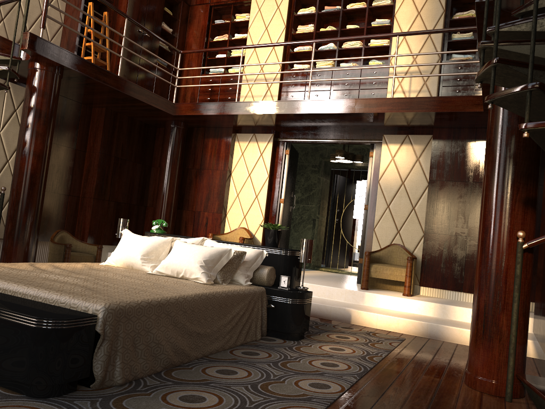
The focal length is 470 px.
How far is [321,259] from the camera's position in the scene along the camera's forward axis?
26.2ft

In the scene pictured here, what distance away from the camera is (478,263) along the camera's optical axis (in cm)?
286

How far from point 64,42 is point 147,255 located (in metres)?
3.73

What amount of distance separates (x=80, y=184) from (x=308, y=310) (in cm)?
406

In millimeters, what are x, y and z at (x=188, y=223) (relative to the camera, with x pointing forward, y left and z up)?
(6783, 1205, -272)

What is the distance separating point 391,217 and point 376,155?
842 millimetres

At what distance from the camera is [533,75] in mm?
1975

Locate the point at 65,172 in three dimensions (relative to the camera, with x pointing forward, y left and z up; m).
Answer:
(6.05, 2.66, 0.41)

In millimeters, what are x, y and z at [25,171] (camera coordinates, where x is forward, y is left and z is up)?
(4587, 2403, 323)

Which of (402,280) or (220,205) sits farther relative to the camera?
(220,205)

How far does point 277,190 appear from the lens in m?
6.49

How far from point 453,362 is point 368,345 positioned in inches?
23.9

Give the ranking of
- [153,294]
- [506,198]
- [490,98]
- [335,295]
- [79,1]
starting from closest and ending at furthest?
[490,98] → [153,294] → [506,198] → [335,295] → [79,1]

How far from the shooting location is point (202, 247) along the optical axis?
3.35 m

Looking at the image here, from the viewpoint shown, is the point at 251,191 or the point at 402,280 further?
the point at 251,191

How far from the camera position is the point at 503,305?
2696 millimetres

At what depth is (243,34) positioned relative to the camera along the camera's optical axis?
707 centimetres

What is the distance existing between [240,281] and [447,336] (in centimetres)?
201

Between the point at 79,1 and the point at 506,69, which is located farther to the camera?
the point at 79,1

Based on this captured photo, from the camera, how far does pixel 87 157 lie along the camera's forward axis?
632cm

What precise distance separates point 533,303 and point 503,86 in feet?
11.1

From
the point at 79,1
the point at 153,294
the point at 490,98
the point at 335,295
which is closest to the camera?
the point at 490,98

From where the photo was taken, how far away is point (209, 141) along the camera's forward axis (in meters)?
6.78
